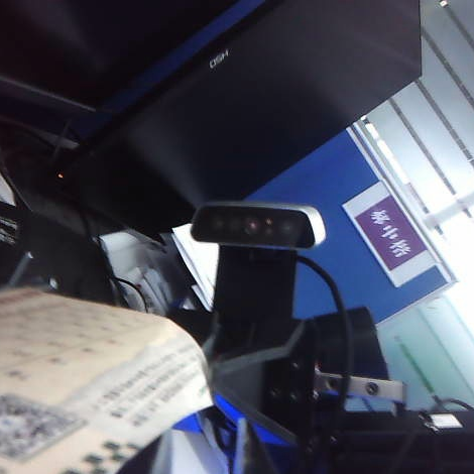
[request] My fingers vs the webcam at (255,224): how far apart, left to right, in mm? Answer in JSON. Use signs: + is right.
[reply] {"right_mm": 11}
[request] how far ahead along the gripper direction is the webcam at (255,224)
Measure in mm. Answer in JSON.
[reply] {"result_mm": 171}
